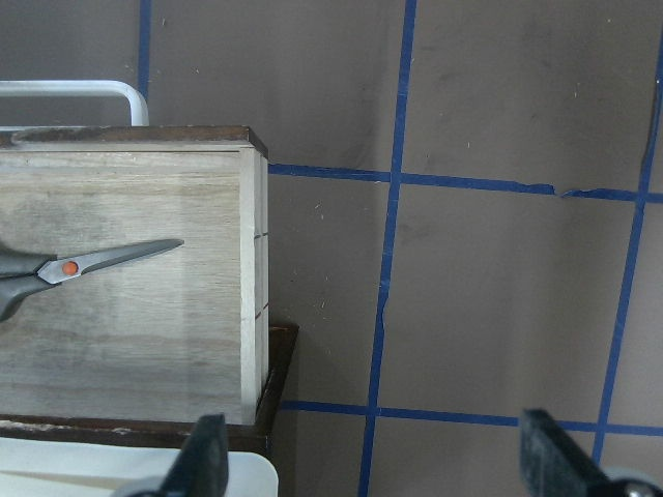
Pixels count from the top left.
fingertips to the scissors @ x=26, y=273 along approach axis: 0.185 meters
the scissors @ x=26, y=273 lateral displacement: 0.235 meters to the left
